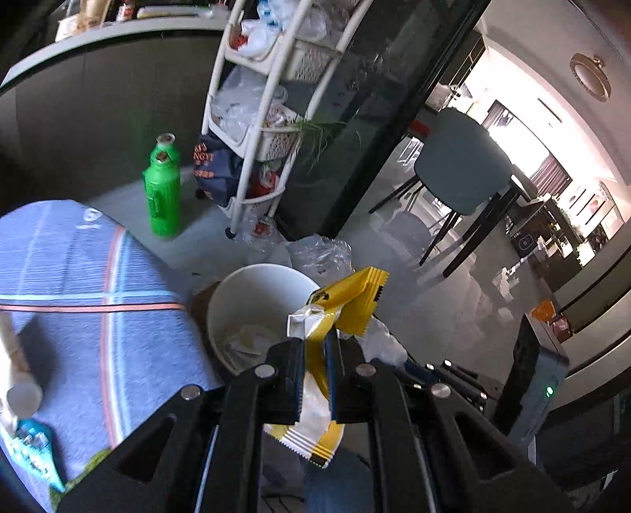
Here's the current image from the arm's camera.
Looking through the camera, the spot at x=392, y=259 is about 1382 mm away.
Depth-wise, of the spot at x=432, y=205 and the spot at x=280, y=311, the nearer is the spot at x=280, y=311.
A string stretched from the spot at x=280, y=311 to the spot at x=392, y=259 would measure 1060 mm.
Measured from the camera, the spot at x=183, y=245 is 836 mm away.
